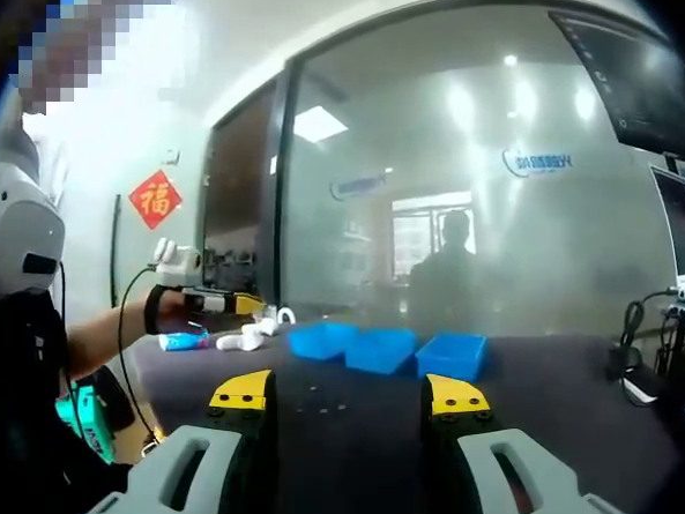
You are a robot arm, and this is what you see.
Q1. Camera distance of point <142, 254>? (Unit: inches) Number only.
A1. 49.9

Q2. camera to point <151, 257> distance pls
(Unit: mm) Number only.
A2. 1323

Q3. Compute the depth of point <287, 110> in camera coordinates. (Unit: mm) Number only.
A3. 1103

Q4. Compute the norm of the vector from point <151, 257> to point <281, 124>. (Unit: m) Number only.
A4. 1.236

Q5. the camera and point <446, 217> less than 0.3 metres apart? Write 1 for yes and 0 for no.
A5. 0

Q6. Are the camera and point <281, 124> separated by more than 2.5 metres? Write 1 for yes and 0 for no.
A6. 0

